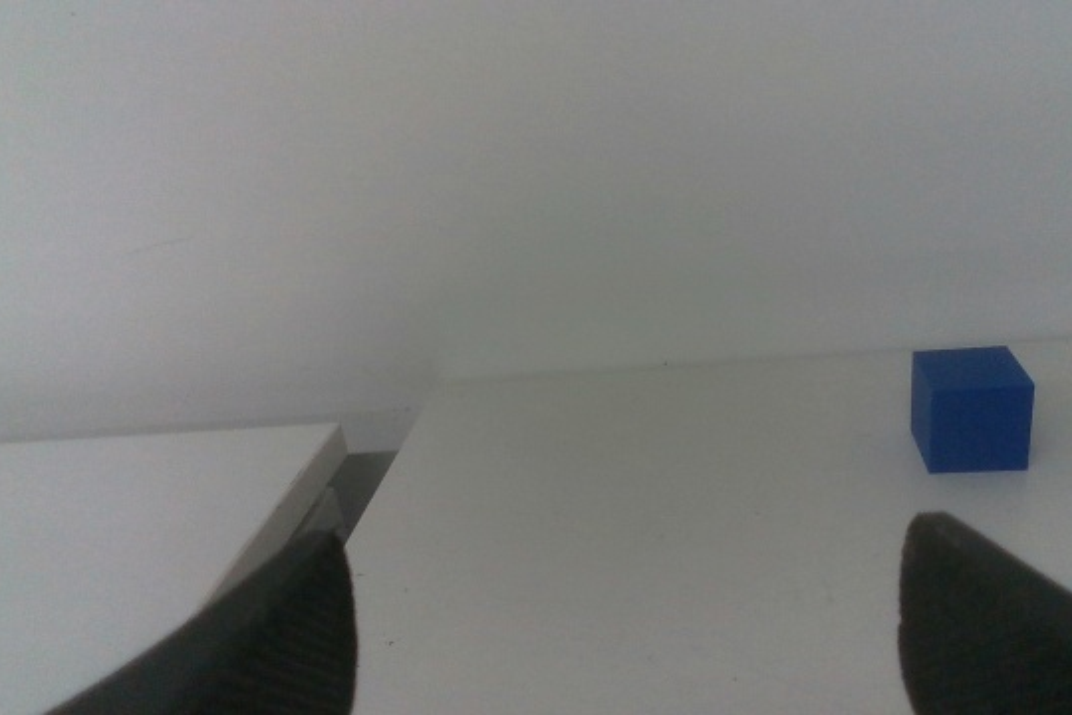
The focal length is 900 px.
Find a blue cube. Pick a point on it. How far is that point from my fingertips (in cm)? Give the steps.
Where the fingertips would meet: at (635, 578), depth ≈ 11.9 cm
Blue cube: at (969, 384), depth ≈ 46.8 cm
Ahead = object depth - fingertip depth = 46.8 - 11.9 = 34.9 cm
Right of the fingertips ≈ 18.4 cm
Down from the fingertips ≈ -1.7 cm
Total distance = √(ahead² + right² + down²) = √(34.9² + 18.4² + (-1.7)²) = 39.5 cm
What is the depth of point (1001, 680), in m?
0.093
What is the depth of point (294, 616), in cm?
9.7
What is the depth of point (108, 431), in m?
0.711
